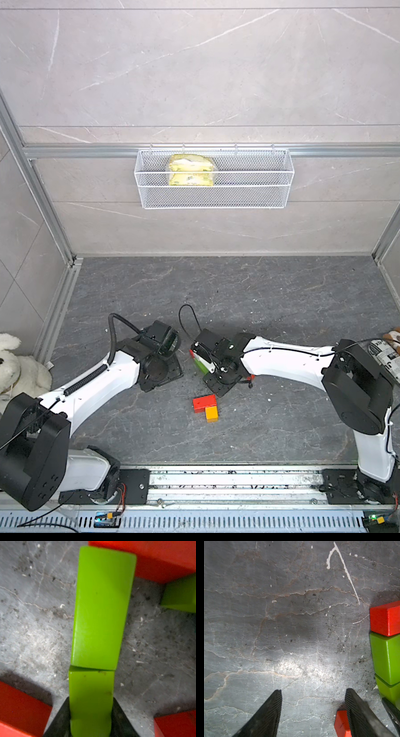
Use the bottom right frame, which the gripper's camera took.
distance, fingertips to the red block @ column 341, row 722	9.4 cm
